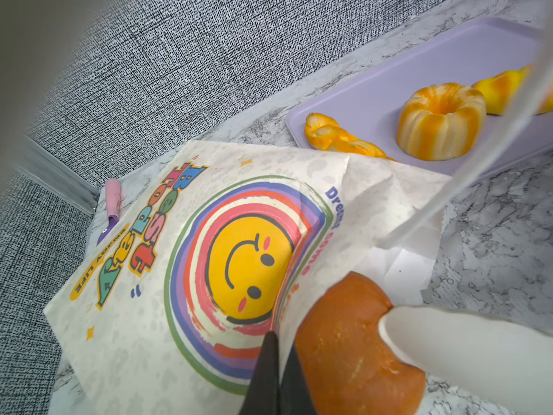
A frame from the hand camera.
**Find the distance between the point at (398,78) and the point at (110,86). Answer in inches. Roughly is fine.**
21 inches.

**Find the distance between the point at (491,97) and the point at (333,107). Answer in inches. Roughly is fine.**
8 inches.

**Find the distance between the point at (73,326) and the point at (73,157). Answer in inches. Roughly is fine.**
19 inches.

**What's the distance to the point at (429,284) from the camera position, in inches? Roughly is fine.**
9 inches.

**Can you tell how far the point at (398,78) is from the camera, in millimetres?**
400 millimetres.

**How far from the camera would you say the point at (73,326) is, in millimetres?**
172 millimetres.

